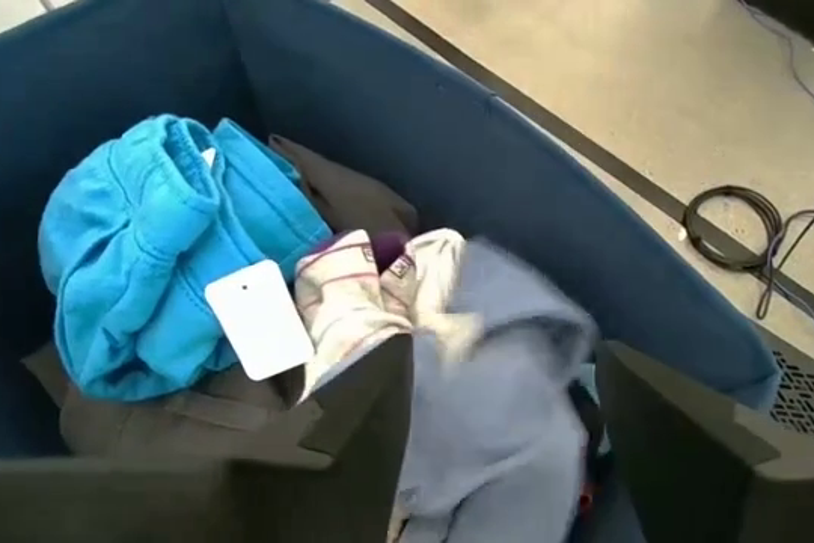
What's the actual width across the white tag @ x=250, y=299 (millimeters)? 33 millimetres.
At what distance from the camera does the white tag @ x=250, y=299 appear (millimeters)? 218 millimetres.
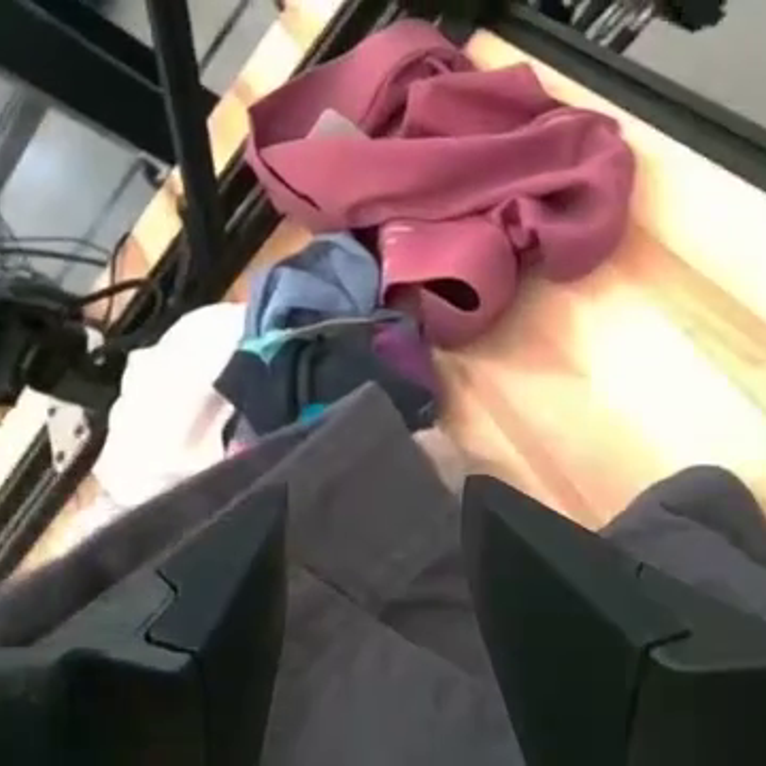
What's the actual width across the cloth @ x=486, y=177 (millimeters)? 114 millimetres.
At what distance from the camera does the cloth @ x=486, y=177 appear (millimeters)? 329 millimetres.
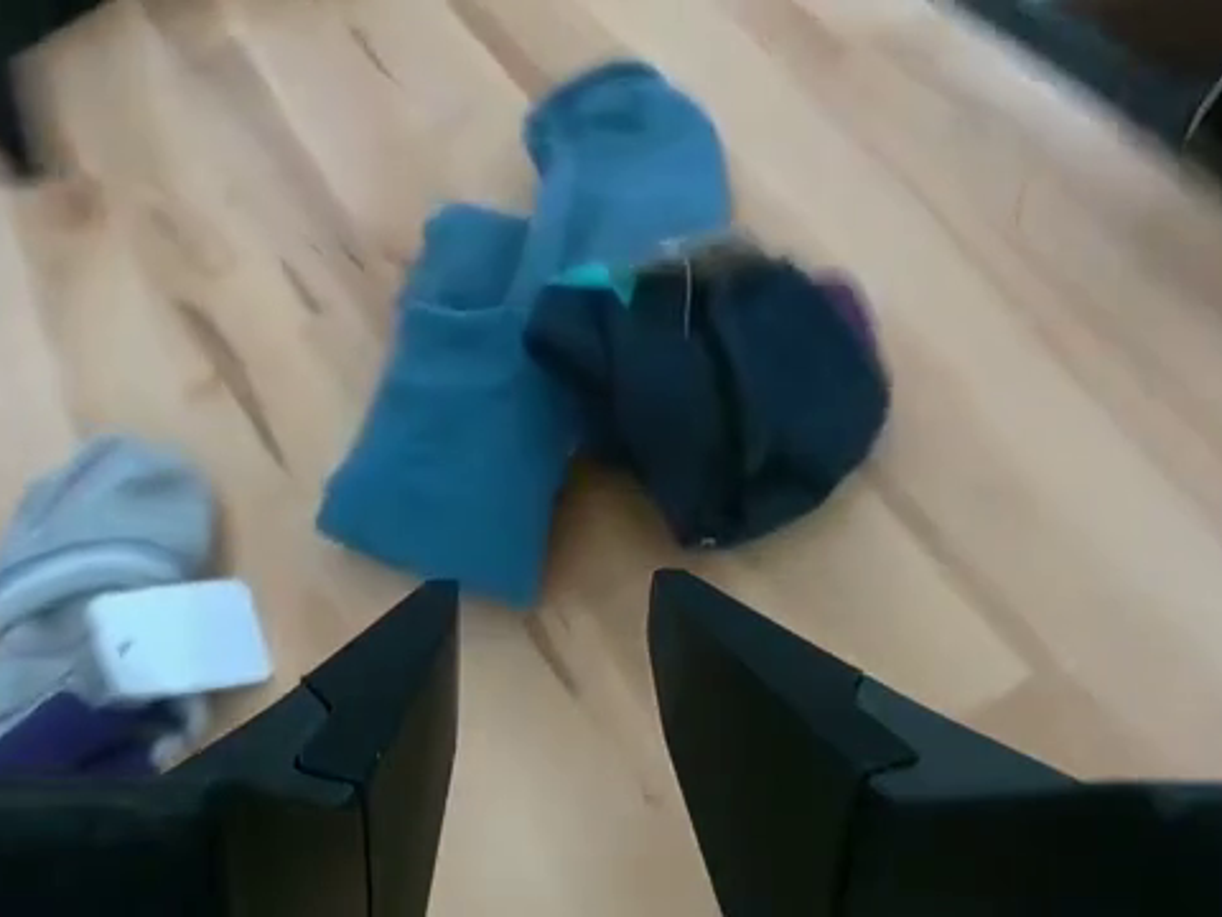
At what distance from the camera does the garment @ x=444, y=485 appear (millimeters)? 238 millimetres.
